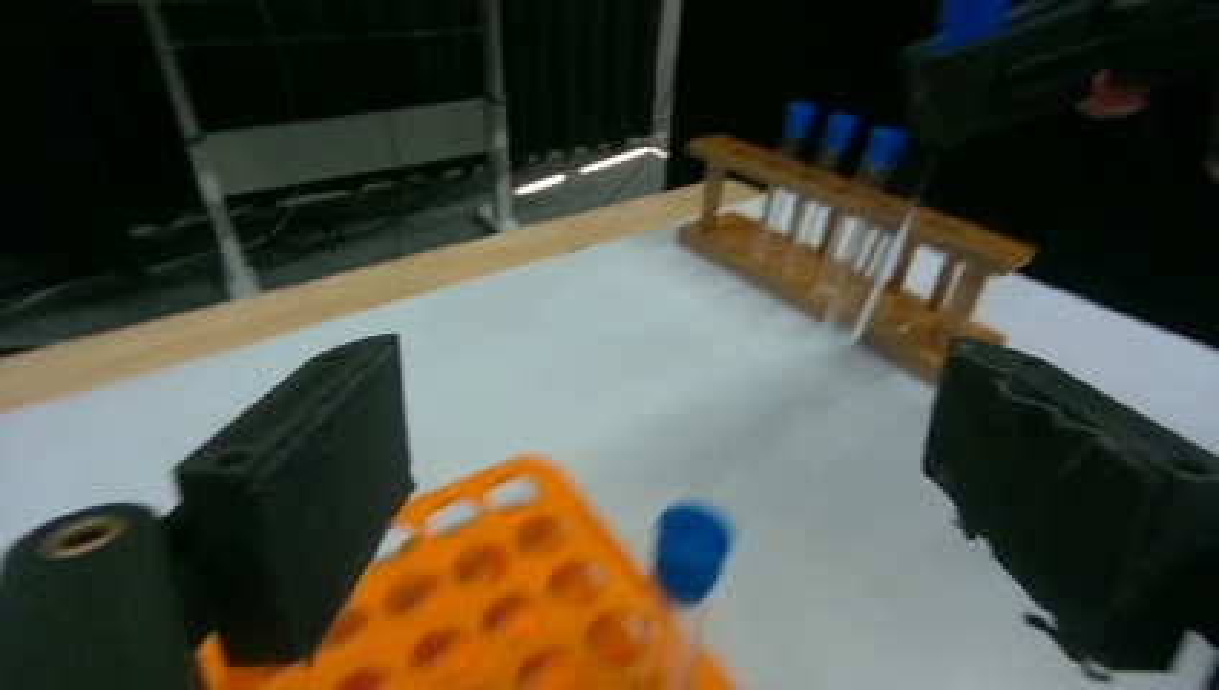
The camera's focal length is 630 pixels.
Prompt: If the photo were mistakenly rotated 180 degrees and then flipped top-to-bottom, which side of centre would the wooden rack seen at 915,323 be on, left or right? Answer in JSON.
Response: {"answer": "left"}

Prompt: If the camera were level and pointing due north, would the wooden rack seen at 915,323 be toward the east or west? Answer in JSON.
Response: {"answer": "east"}

